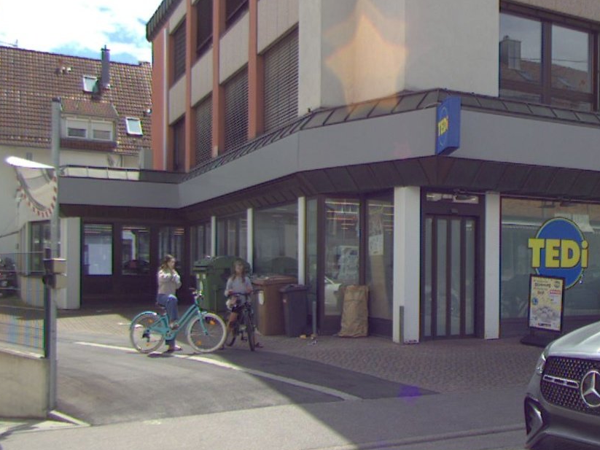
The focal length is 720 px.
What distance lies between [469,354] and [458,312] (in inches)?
79.4

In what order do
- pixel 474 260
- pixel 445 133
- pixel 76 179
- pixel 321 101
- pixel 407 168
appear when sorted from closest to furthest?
pixel 445 133, pixel 407 168, pixel 474 260, pixel 321 101, pixel 76 179

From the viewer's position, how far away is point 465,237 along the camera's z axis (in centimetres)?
1245

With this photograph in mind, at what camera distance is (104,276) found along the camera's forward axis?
2213cm

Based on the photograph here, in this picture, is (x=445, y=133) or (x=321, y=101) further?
(x=321, y=101)

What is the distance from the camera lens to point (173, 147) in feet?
85.6

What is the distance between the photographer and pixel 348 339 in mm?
11600

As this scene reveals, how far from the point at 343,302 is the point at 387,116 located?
11.2 feet

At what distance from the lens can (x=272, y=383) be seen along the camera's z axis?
8495 mm

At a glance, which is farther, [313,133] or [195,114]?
[195,114]

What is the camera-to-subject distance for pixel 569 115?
12210 millimetres

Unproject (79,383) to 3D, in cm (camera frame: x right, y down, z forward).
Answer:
(-242, 170, 837)

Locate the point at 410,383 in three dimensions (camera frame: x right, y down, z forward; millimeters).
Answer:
(1352, 1853, 8552)

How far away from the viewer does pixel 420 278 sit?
1213cm

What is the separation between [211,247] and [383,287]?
8244 mm

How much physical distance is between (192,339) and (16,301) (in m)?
14.2

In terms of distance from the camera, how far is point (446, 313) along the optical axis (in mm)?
12230

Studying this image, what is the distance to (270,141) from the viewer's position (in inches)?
565

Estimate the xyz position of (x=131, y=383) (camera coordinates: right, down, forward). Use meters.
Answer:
(-1.87, 1.74, 8.43)

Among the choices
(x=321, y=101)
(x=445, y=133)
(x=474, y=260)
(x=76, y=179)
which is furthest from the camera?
(x=76, y=179)

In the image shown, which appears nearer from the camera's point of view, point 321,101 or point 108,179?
point 321,101

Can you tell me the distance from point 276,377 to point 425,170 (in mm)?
4274

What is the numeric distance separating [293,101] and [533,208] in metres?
5.11
